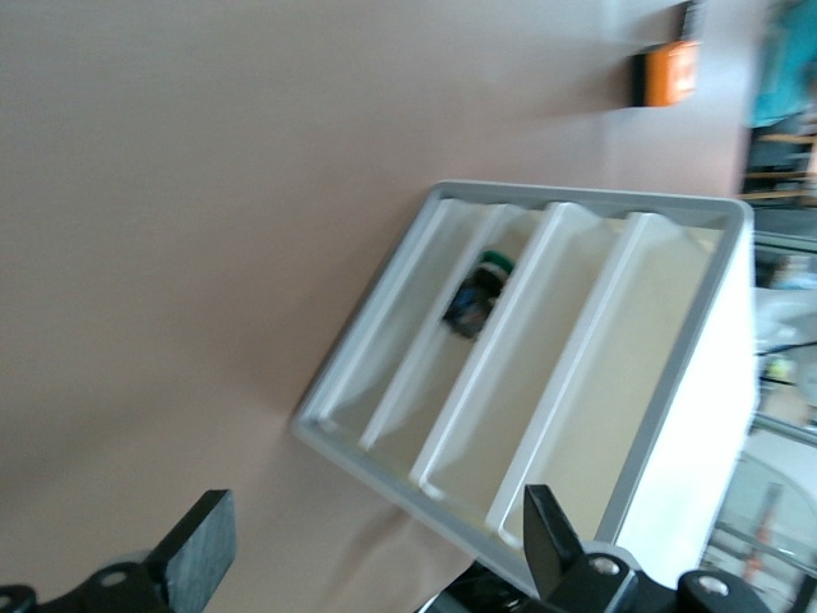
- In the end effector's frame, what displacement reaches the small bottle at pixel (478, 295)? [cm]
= 6.9 right; 5.2 up; 28.9 forward
